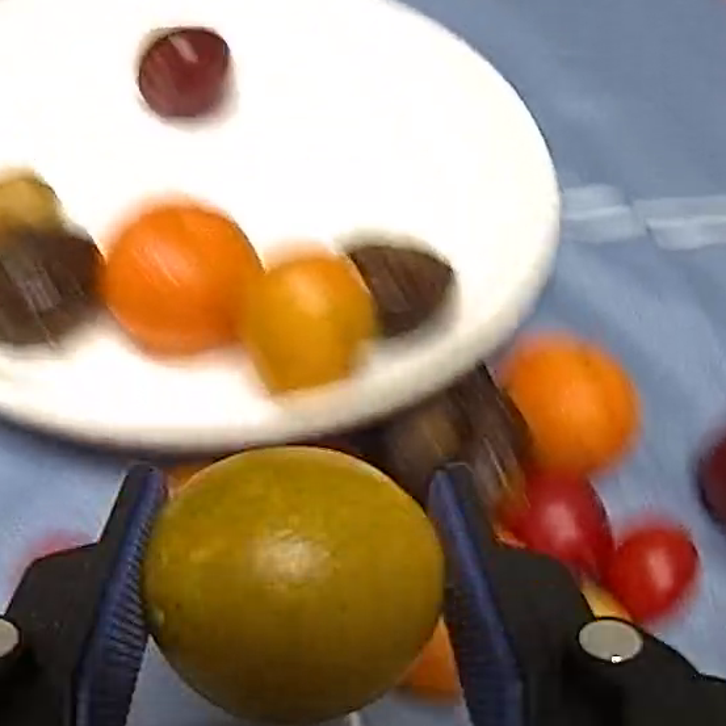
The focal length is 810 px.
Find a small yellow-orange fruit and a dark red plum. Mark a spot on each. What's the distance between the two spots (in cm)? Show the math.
Small yellow-orange fruit: pixel (309, 319), depth ≈ 20.2 cm
Dark red plum: pixel (184, 70), depth ≈ 29.7 cm
Difference across the image ≈ 10.2 cm
Depth difference = 29.7 - 20.2 = 9.5 cm
Distance = √(difference across the image² + depth difference²) = √(10.2² + 9.5²) = 13.9 cm
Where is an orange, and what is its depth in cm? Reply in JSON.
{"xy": [571, 405], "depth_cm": 21.2}
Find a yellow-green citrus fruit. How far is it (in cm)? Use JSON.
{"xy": [296, 582], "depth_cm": 8.9}
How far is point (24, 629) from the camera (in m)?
0.079
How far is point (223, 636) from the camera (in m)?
0.090
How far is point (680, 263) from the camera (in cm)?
29.9
